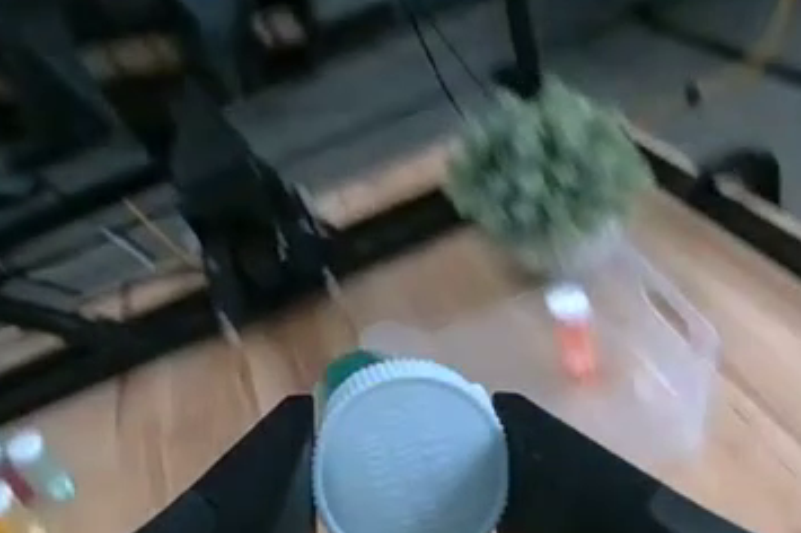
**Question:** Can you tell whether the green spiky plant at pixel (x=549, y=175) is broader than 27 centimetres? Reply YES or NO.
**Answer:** NO.

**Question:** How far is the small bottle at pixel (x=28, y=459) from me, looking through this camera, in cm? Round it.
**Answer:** Maybe 56 centimetres.

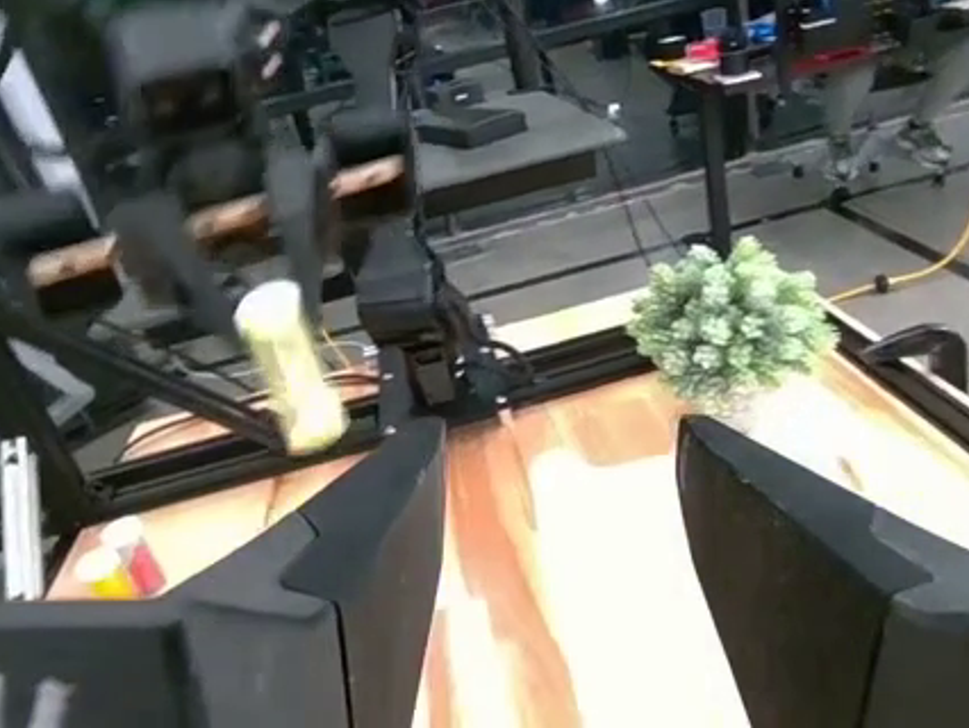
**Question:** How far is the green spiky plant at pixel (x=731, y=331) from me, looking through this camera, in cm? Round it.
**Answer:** Maybe 54 centimetres.

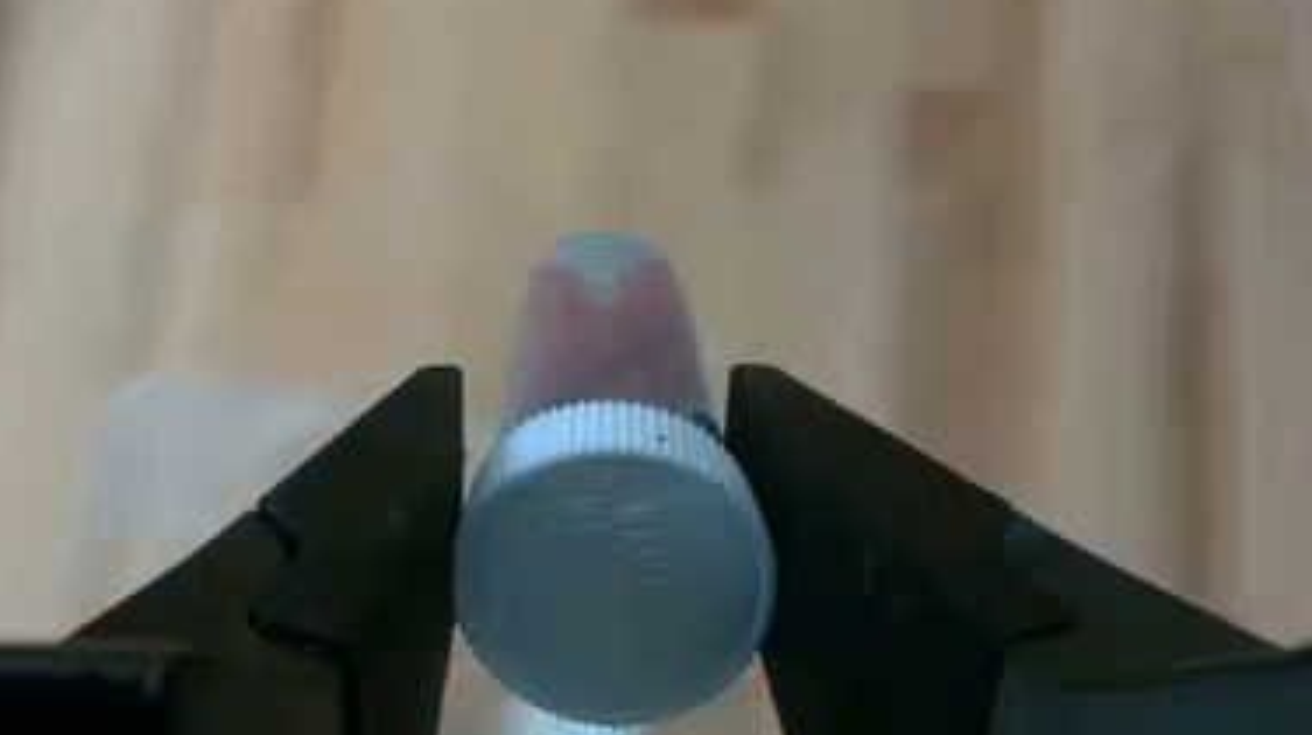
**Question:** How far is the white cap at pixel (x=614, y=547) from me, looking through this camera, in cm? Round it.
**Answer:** Maybe 9 centimetres.

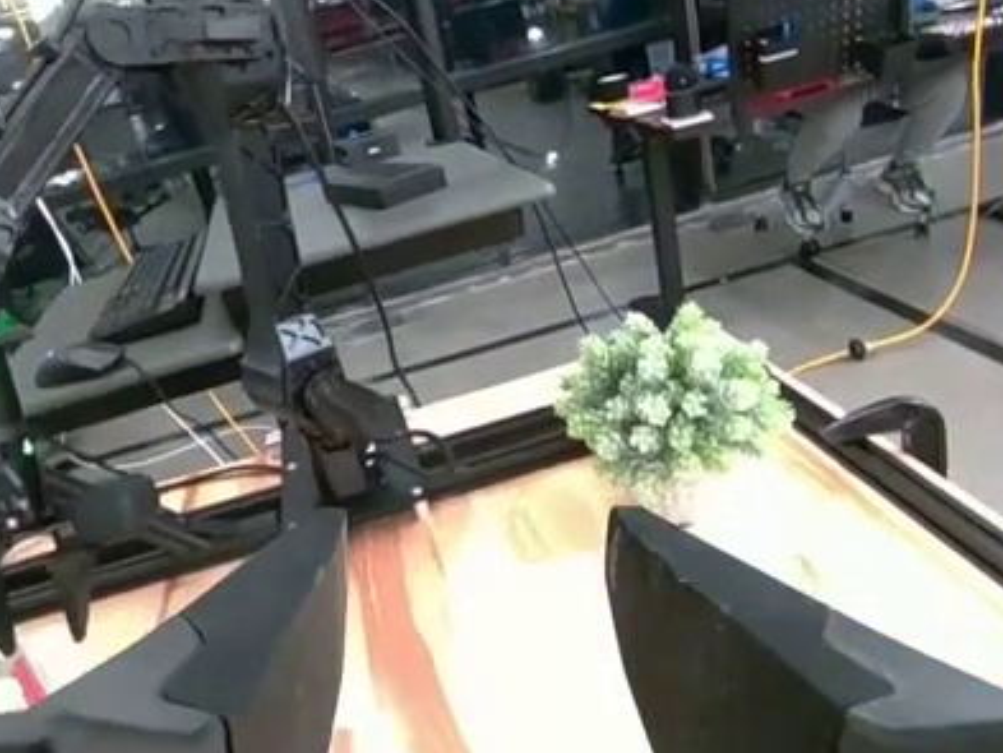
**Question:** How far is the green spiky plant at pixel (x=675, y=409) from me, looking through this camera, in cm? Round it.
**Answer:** Maybe 54 centimetres.

